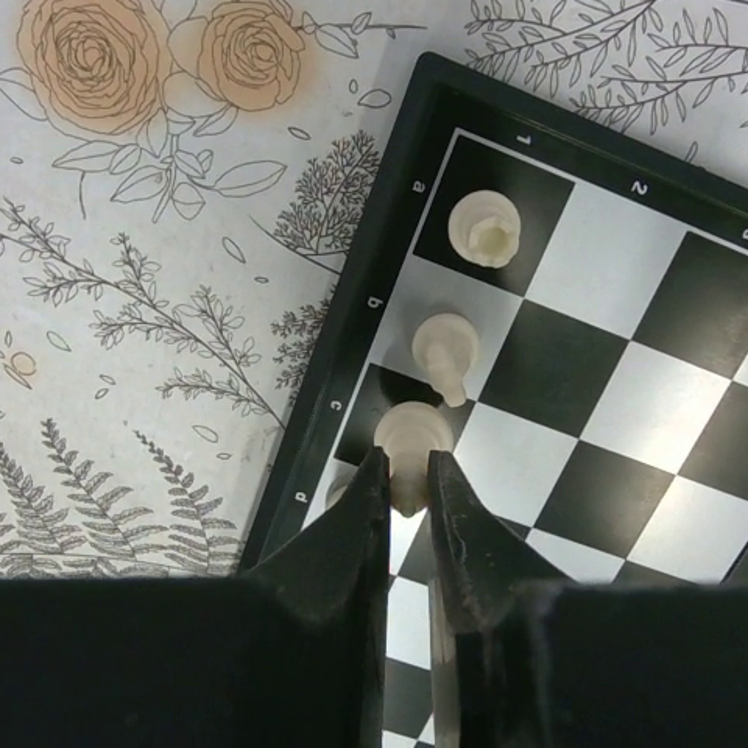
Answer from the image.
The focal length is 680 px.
What depth does the camera see the small cream pawn at [444, 346] at? Reply in plain English.

About 6.8 inches.

How wide is the small cream pawn at [444, 346], so I know how far to open the claw? Reply in plain English.

It's about 0.7 inches across.

